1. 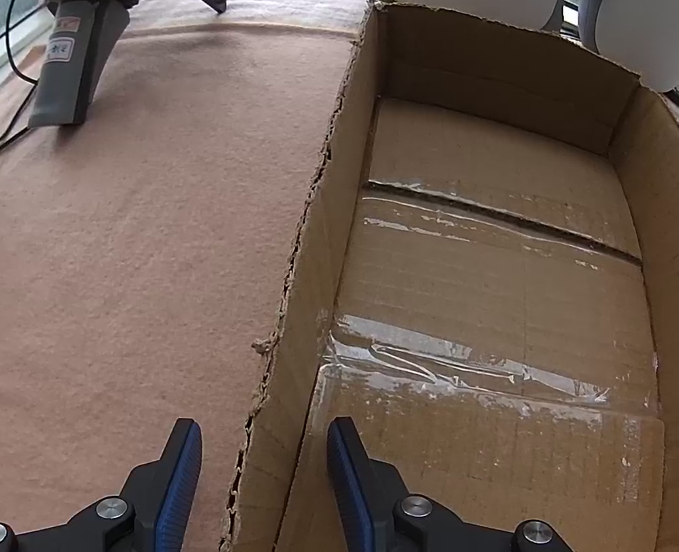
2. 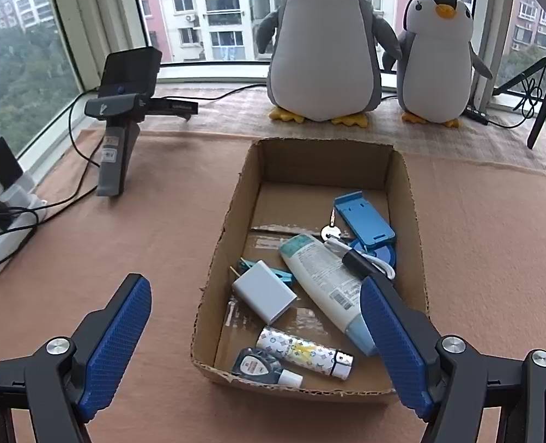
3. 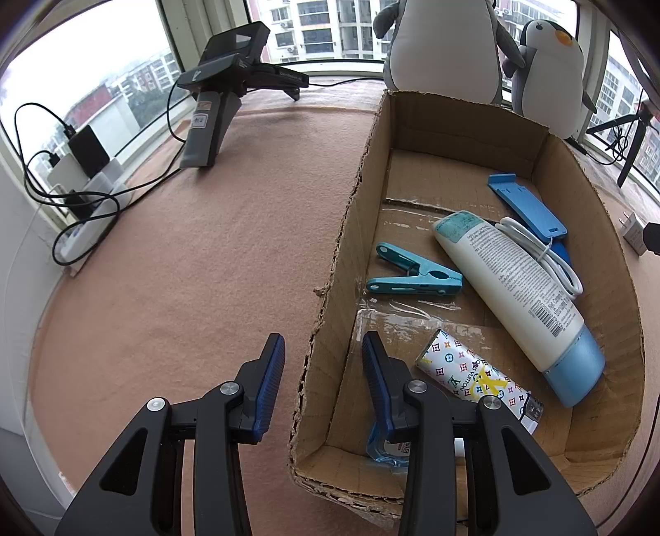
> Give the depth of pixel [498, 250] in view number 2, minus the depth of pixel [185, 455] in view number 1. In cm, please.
24.4 cm
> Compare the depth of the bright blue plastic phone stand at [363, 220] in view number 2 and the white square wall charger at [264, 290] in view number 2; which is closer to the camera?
the white square wall charger
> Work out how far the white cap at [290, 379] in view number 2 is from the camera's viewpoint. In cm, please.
24.0 cm
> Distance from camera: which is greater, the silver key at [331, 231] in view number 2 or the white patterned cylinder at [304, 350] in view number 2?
the silver key
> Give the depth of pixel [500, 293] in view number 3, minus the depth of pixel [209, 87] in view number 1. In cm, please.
-11.3 cm
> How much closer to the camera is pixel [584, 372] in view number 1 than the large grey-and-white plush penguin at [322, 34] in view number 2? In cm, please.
23.9 cm
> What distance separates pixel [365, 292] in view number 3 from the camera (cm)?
14.8 cm
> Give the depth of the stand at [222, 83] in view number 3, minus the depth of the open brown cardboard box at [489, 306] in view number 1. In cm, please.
5.2 cm
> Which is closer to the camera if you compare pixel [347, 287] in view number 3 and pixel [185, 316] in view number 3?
pixel [347, 287] in view number 3
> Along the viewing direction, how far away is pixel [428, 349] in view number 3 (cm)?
11.3 cm
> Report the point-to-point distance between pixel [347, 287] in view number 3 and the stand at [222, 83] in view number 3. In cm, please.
27.2 cm
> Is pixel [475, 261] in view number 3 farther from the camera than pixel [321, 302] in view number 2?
no
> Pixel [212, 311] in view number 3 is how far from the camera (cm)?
16.2 cm
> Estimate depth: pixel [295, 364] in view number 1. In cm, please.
10.6 cm
